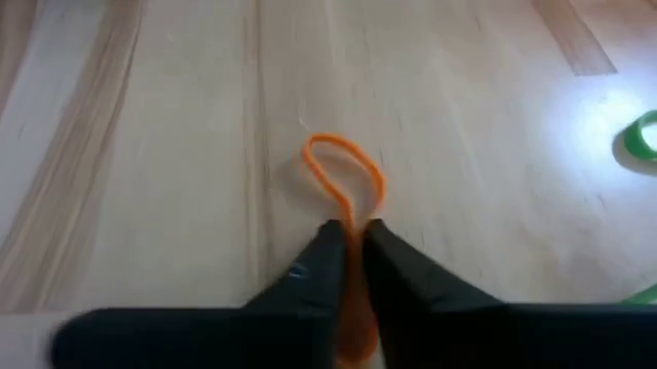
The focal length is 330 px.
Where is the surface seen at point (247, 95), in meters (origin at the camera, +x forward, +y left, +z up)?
(0.121, 0.029, 0.031)

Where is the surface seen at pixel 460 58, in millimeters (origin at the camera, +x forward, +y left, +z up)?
(135, -54, 50)

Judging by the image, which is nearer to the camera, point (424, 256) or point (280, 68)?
point (424, 256)

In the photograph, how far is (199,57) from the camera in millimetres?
127

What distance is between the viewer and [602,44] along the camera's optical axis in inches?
5.52

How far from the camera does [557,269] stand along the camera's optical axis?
99mm

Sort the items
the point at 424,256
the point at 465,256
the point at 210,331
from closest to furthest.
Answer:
the point at 210,331
the point at 424,256
the point at 465,256

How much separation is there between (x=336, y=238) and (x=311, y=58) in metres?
0.076

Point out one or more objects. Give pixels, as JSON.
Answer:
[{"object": "orange rubber band", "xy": [344, 169]}]

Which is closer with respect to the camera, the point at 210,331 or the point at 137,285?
the point at 210,331

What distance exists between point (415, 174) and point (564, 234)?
5.0 centimetres

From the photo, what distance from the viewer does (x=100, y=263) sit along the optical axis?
9.4cm

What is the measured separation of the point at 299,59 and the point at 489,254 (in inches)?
3.80

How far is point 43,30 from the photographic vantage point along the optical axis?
0.129 m

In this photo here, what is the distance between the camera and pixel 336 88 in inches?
4.98

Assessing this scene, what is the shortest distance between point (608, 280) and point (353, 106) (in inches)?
3.81

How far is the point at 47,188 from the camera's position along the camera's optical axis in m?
0.101

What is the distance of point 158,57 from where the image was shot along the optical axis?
12.6cm
